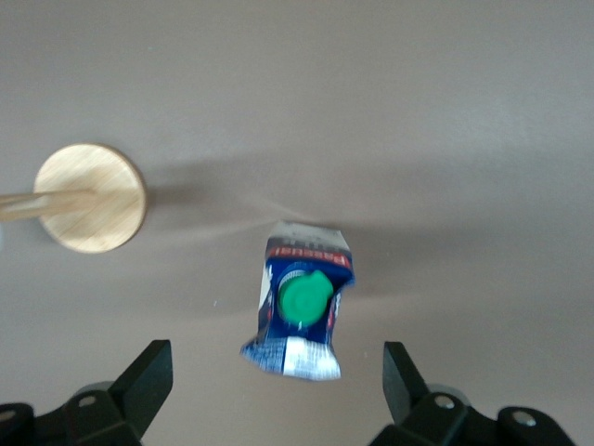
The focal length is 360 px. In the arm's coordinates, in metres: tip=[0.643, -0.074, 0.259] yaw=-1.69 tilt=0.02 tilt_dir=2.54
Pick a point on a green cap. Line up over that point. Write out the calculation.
Green cap: at (303, 296)
Spot straight below the gripper: (284, 314)
Offset right in the picture ≈ 0.012 m
Offset up in the picture ≈ 0.011 m
Picture right, in the arm's axes = (cos(yaw), sin(yaw)) = (cos(-1.69), sin(-1.69)) = (-0.119, -0.993)
Picture up, in the arm's axes = (-sin(yaw), cos(yaw)) = (0.993, -0.119)
Move = offset right · picture right + offset up · picture up = 0.012 · (-0.119, -0.993) + 0.011 · (0.993, -0.119) = (0.009, -0.013) m
Target = tip + move = (0.643, -0.074) + (0.009, -0.013) = (0.652, -0.087) m
Distance to move = √(0.009² + (-0.013)²) = 0.016 m
Lined up before moving (within 0.02 m)? 0.016 < 0.02, so yes
